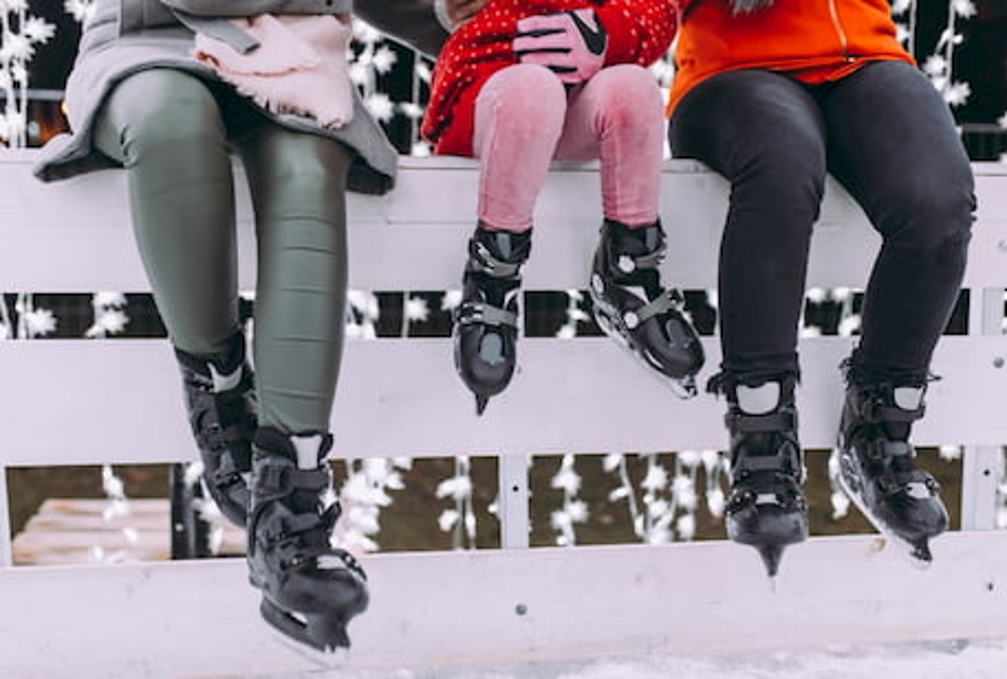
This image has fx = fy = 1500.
Where along the depth axis is the olive green legging, counting from the camera? Round it.
1.8 metres.

How much length does the black ice skate near [300, 547] have? Round it.
0.3 metres.

open gripper how much for the black ice skate near [300, 547]? Round it.
0.1 metres.

Grasp planning: width of the black pant near [787, 199]? Round it.
0.3 metres.

The black pant near [787, 199] — depth? Round it.
1.9 metres.

